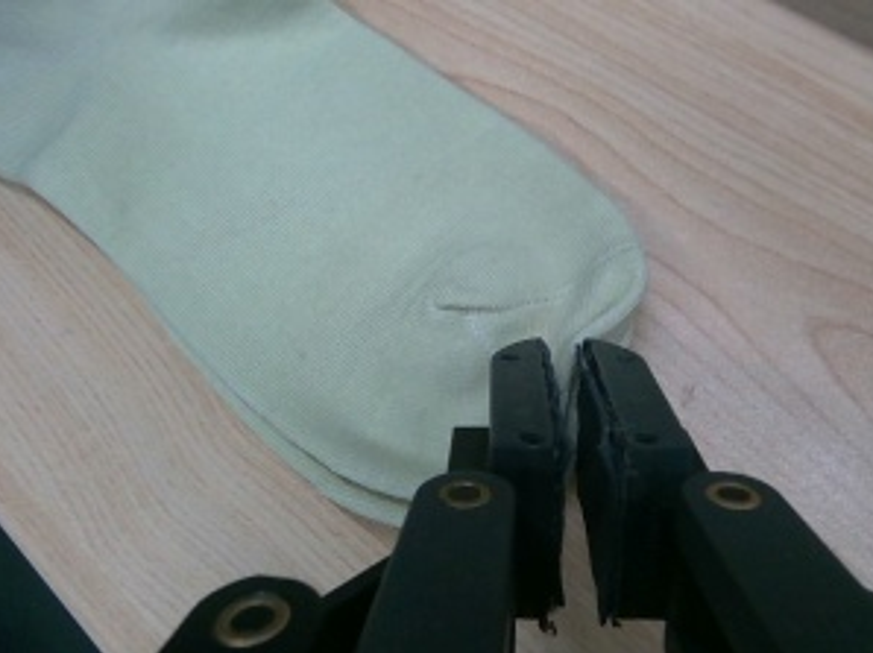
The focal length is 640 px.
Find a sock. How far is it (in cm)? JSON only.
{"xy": [353, 235], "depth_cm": 12.2}
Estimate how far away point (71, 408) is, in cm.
13.6
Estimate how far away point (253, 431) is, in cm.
12.9
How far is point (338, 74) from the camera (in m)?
0.15
